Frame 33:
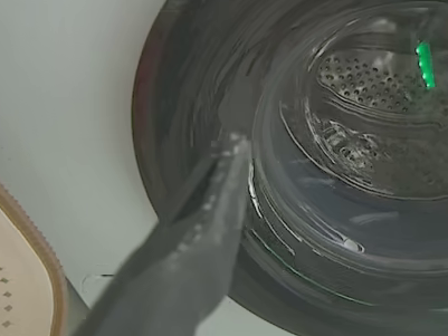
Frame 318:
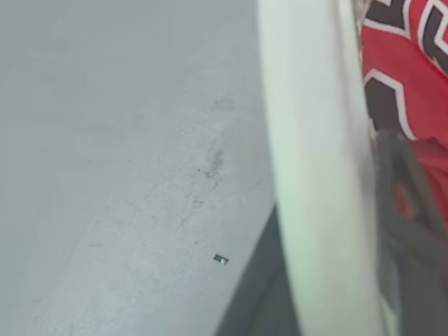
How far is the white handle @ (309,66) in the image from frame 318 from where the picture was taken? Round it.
About 3 inches.
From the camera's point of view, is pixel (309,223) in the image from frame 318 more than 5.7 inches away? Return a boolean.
False
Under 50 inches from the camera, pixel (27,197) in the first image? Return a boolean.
True
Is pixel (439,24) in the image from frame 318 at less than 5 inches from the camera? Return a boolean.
False
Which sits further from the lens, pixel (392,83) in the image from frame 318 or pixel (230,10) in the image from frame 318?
Pixel (230,10) in the image from frame 318.
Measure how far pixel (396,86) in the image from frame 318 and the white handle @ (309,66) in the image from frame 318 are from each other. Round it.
About 4 inches.
